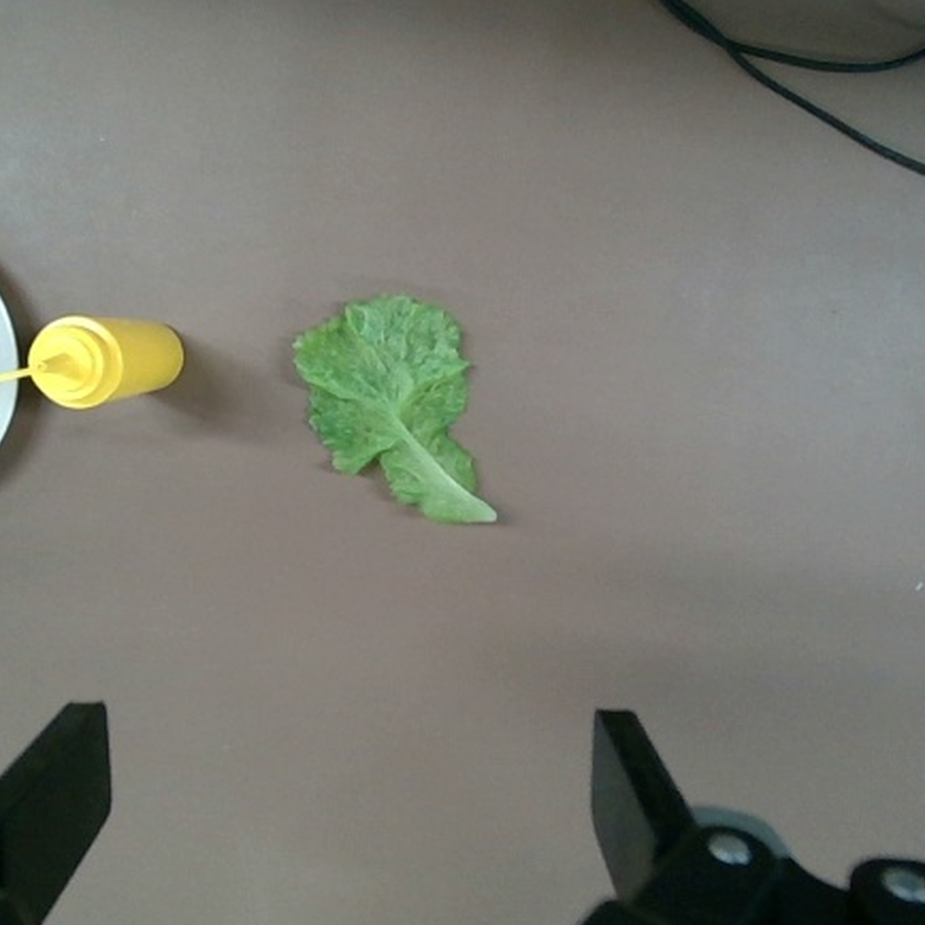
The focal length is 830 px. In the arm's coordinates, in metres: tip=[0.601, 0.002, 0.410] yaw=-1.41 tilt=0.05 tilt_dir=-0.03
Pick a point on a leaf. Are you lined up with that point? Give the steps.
Leaf: at (380, 365)
Going straight down, the gripper lands at: (386, 475)
Offset right in the image: about -0.002 m
Offset up in the image: about 0.073 m
Image right, in the arm's axes = (cos(yaw), sin(yaw)) = (cos(-1.41), sin(-1.41)) = (0.160, -0.987)
Image up, in the arm's axes = (-sin(yaw), cos(yaw)) = (0.987, 0.160)
Move = offset right * image right + offset up * image up = -0.002 * (0.160, -0.987) + 0.073 * (0.987, 0.160) = (0.072, 0.014) m
Target = tip + move = (0.601, 0.002) + (0.072, 0.014) = (0.673, 0.016) m
Length of the move = sqrt(0.072^2 + 0.014^2) = 0.073 m
Lined up (within 0.02 m)? 0.073 >= 0.02, so no
